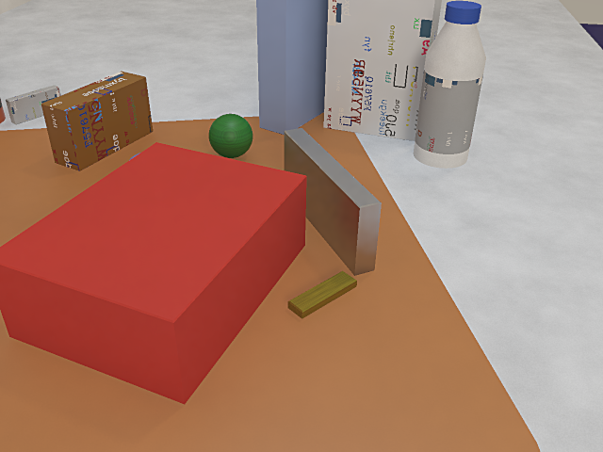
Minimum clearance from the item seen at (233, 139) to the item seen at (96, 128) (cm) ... 8.2
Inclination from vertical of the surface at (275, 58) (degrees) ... 0
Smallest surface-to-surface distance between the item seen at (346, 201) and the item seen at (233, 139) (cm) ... 6.6
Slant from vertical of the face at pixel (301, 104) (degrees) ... 0
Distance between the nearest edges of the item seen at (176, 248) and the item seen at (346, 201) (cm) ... 1.7
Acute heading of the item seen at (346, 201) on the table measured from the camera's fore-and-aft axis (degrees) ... 24
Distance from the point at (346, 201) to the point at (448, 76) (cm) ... 18.8
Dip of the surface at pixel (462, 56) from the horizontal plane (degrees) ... 64
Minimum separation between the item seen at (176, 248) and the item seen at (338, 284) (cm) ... 1.8
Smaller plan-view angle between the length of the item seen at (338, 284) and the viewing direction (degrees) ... 48
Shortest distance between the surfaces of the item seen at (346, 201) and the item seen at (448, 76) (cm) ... 12.9
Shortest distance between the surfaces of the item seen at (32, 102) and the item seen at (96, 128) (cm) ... 9.6
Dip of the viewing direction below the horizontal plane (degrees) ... 33
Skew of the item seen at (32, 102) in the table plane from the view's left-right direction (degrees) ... 50
